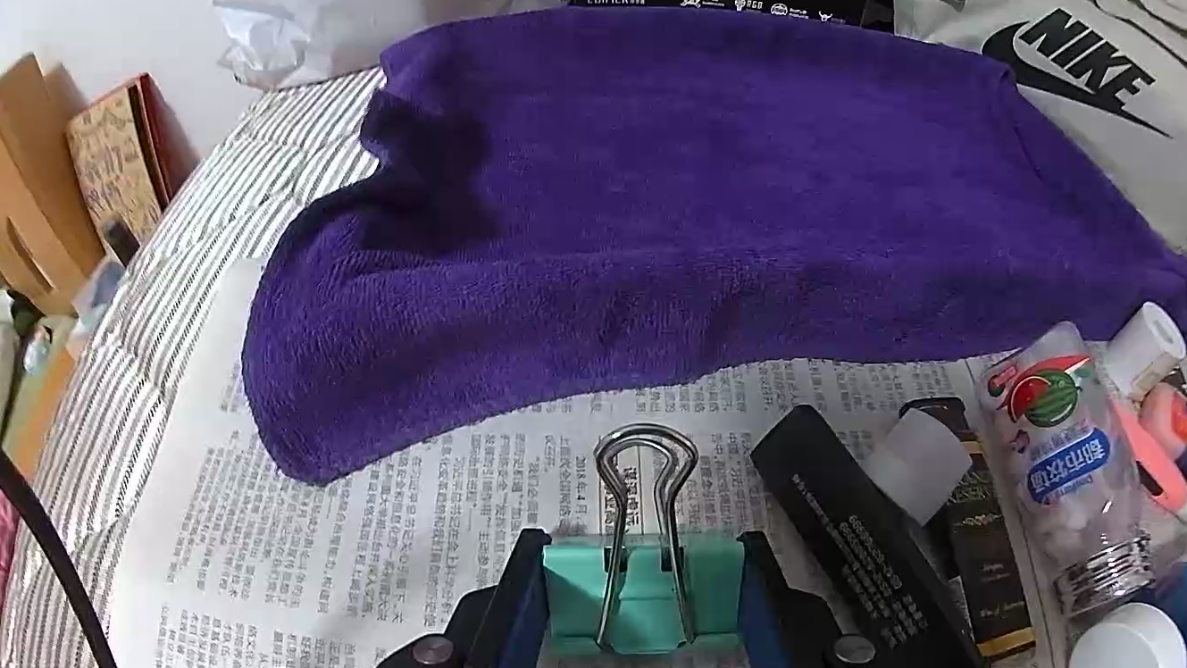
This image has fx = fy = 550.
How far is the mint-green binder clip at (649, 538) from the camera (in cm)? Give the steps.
Physical span ~ 3.6 cm
Opposite edges: (559, 540), (732, 538)
Apparent span = sqrt((732 - 559)**2 + (540 - 538)**2) = 173 px
Distance from the camera = focal length * physical span / apparent span = 550 * 3.6 / 173 = 11.4 cm
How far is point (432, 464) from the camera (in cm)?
13.5
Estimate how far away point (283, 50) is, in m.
0.23
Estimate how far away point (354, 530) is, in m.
0.12
